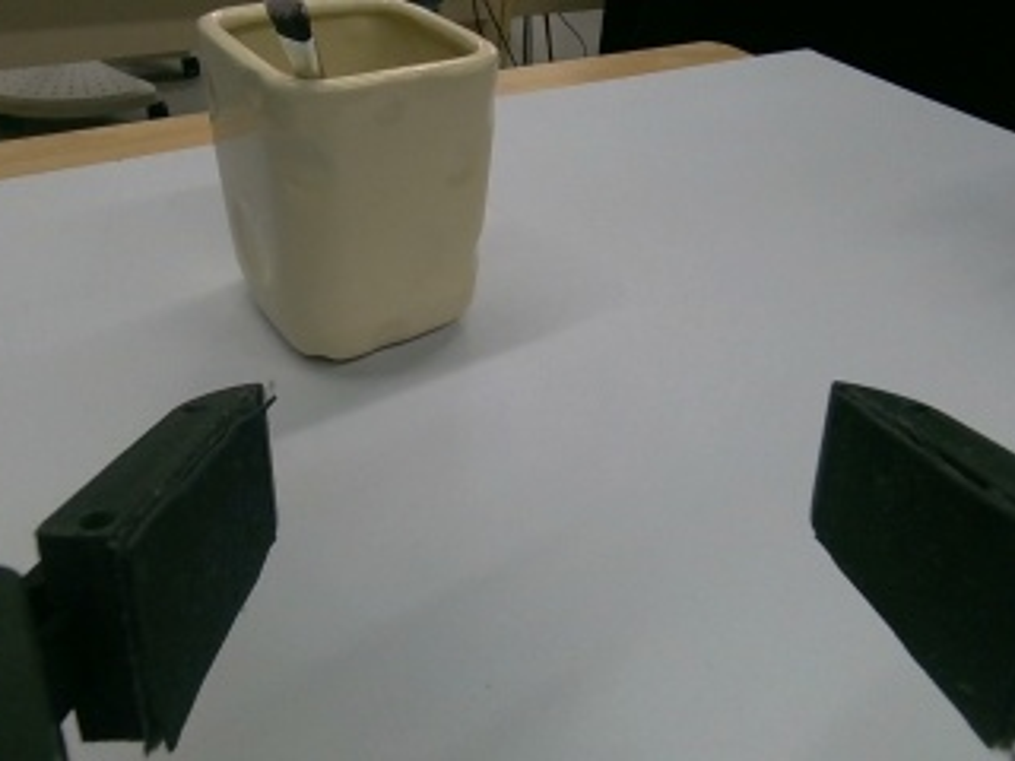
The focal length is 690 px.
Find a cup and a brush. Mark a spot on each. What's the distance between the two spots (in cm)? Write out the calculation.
Cup: pixel (353, 150), depth: about 20.3 cm
Brush: pixel (293, 39), depth: about 17.6 cm
Offset in the image plane: about 2.3 cm
Depth offset = 20.3 - 17.6 = 2.7 cm
Straight-line distance = sqrt(offset in the image plane^2 + depth offset^2) = sqrt(2.3^2 + 2.7^2) = 3.5 cm
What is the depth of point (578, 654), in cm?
18.9
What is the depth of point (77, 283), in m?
0.289
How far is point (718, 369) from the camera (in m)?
0.282
